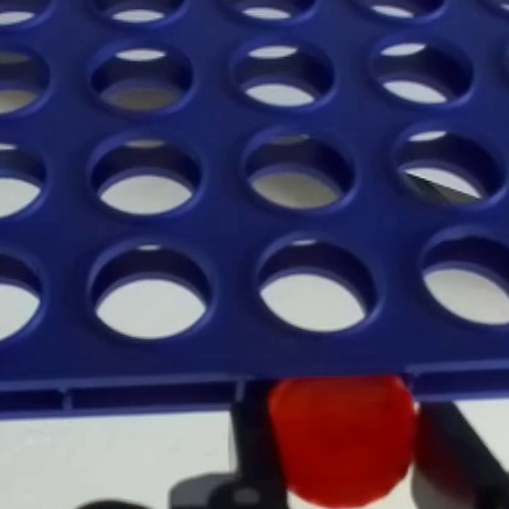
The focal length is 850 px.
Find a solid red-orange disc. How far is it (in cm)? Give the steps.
Location: (343, 418)
Opposite edges: (341, 377), (344, 506)
Span in pixels = √((344 - 341)² + (506 - 377)²) = 129 px
True span ≈ 2.4 cm
Distance = focal length · true span / span in pixels = 850 · 2.4 / 129 = 15.8 cm
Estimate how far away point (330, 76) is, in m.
0.205
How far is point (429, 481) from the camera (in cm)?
15.8
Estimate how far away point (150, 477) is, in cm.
36.6
